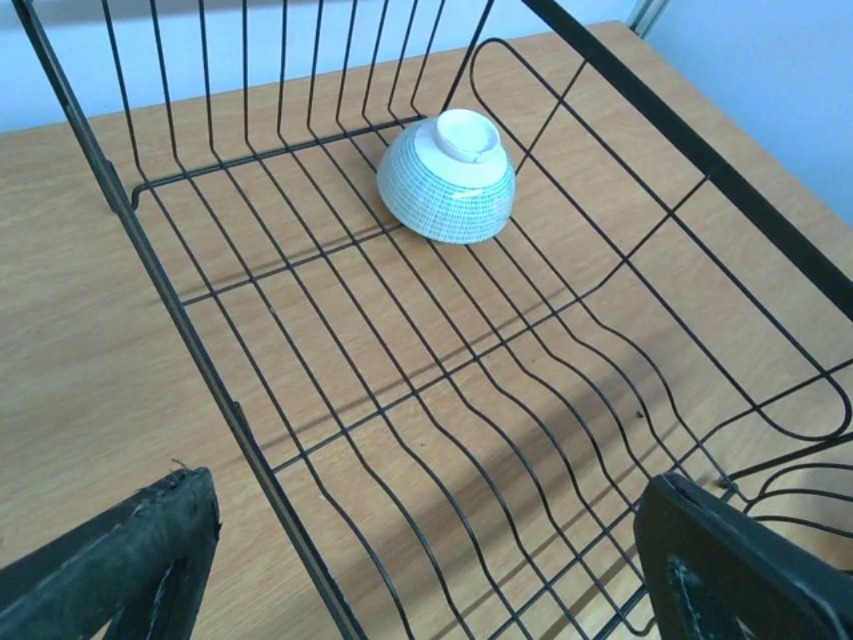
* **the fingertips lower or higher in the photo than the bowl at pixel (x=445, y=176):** lower
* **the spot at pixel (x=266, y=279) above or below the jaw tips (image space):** above
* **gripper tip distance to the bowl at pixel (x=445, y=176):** 12 inches
